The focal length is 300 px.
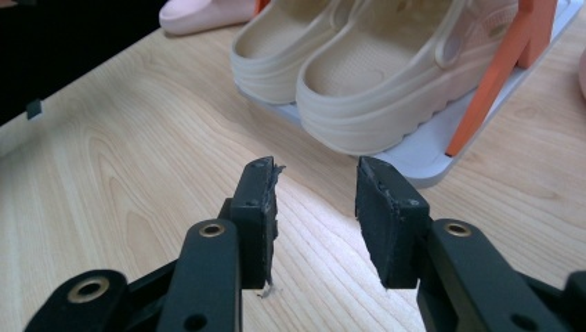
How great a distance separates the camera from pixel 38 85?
45.9 cm

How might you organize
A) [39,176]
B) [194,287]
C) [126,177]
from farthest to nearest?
1. [39,176]
2. [126,177]
3. [194,287]

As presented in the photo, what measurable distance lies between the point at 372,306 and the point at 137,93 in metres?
0.37

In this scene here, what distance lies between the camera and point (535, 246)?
17.3 centimetres

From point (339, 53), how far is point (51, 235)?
305mm

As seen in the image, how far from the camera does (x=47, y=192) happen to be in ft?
1.04

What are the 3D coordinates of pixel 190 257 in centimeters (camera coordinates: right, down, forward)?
(-2.1, 1.9, 6.1)

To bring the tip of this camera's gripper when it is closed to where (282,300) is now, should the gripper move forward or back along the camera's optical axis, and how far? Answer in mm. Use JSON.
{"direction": "forward", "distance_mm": 78}

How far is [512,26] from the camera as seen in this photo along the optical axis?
0.553ft

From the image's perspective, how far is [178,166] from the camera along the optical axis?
288mm

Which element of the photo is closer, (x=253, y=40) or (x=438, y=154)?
(x=438, y=154)

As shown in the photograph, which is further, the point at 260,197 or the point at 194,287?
the point at 260,197

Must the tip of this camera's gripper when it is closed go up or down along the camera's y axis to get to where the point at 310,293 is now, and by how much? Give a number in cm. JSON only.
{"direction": "down", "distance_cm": 7.4}

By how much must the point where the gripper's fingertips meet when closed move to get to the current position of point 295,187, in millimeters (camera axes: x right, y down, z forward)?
(-7, 11, 128)

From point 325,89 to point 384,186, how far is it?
0.542 ft

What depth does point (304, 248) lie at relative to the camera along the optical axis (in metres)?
0.21

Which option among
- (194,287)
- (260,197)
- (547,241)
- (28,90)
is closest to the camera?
(194,287)

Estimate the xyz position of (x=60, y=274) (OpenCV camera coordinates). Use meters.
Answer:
(-0.193, 0.091, 0.248)

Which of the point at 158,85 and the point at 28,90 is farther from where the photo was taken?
the point at 28,90

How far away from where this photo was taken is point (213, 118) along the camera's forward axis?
1.048ft

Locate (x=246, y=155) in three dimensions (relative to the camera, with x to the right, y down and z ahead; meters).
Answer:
(-0.042, -0.009, 0.274)

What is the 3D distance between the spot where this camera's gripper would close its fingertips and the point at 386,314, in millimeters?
108

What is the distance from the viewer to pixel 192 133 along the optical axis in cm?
31.3

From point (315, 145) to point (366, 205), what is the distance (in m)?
0.17

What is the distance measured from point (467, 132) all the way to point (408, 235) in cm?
15.5

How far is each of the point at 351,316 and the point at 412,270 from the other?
11.6cm

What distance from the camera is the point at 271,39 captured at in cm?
29.6
